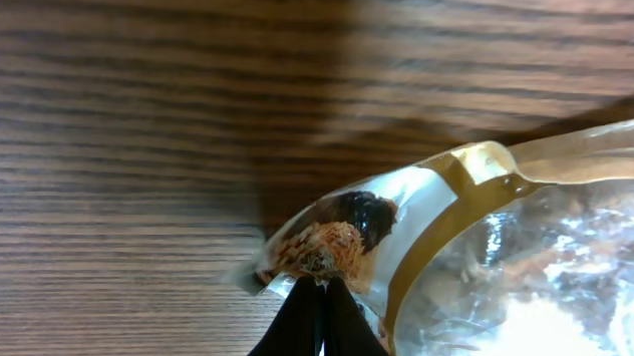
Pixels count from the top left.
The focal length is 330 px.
lens-to-spot at pixel 308,42 distance: 6.4 cm.
the spot at pixel 516,38 depth from viewpoint: 6.5 cm.
the spot at pixel 585,47 camera distance: 6.6 cm.
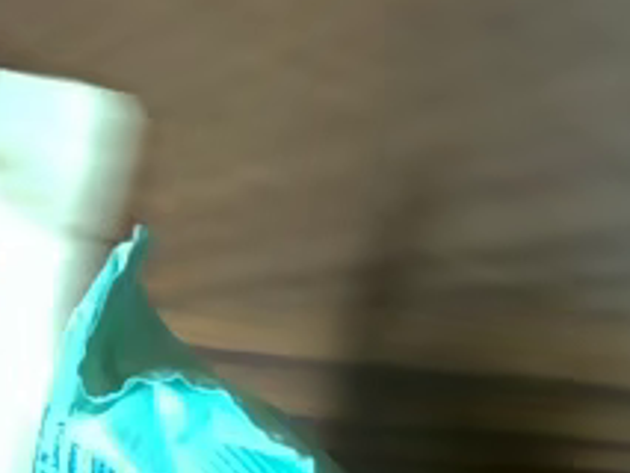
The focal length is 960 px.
lens-to-spot at pixel 75,199 distance: 17.7 cm.
the spot at pixel 128,22 depth from viewpoint: 17.6 cm.
the spot at pixel 315,285 camera distance: 15.2 cm.
